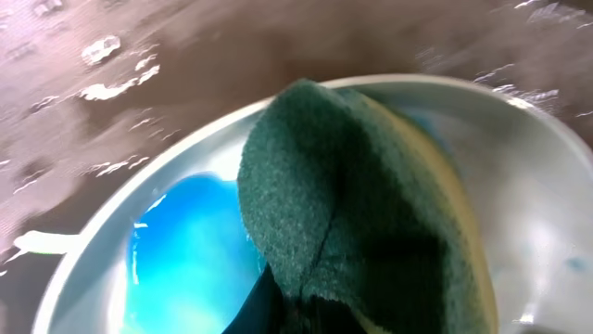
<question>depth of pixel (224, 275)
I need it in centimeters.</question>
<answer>I'd estimate 9 cm.</answer>
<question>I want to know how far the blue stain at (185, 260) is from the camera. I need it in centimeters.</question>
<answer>About 9 cm from the camera.</answer>
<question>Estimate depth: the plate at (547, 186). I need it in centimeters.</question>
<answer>It's 11 cm away.</answer>
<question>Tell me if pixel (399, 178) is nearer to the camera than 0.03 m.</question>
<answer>No.</answer>
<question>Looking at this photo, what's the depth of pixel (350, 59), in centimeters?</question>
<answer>Estimated at 9 cm.</answer>
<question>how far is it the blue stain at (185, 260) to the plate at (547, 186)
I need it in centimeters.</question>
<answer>approx 13 cm</answer>
